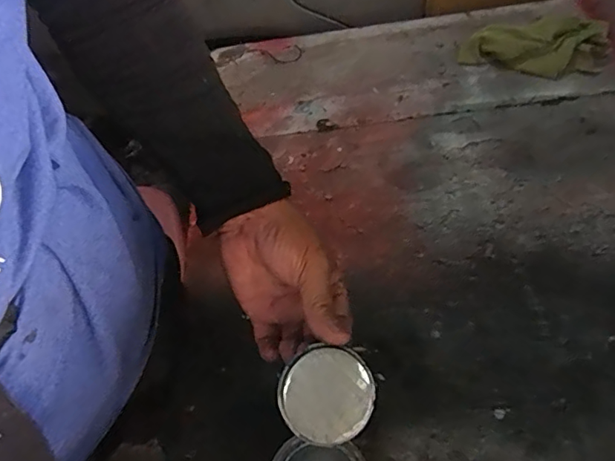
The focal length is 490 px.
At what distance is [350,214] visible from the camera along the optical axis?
55.6 cm

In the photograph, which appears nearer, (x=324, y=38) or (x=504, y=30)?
(x=504, y=30)

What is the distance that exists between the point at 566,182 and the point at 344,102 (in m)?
0.285

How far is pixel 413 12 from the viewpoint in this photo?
76.2cm

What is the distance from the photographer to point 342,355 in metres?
0.329

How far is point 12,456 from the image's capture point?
26.5 centimetres

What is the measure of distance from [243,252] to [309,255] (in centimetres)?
5.0

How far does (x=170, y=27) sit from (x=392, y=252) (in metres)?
0.319

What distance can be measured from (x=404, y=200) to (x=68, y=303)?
0.371 metres

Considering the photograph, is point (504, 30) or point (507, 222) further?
point (504, 30)

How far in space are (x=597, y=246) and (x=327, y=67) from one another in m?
0.410

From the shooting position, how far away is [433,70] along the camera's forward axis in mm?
658

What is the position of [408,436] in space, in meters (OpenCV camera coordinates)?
(0.087, 0.176, 0.442)

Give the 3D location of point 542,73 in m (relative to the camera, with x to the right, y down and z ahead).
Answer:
(0.309, -0.207, 0.635)

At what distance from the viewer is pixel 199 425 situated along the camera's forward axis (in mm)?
464

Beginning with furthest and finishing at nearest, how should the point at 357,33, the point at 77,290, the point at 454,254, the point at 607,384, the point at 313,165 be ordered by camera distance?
the point at 357,33
the point at 313,165
the point at 454,254
the point at 607,384
the point at 77,290

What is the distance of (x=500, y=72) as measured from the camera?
64.1 cm

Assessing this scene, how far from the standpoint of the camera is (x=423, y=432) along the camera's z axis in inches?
17.41

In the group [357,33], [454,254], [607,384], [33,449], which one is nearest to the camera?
[33,449]

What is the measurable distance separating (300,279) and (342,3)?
581 mm

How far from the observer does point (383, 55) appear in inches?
27.24

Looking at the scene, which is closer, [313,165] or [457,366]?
[457,366]

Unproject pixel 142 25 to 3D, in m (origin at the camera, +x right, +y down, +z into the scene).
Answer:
(-0.112, -0.141, 0.327)
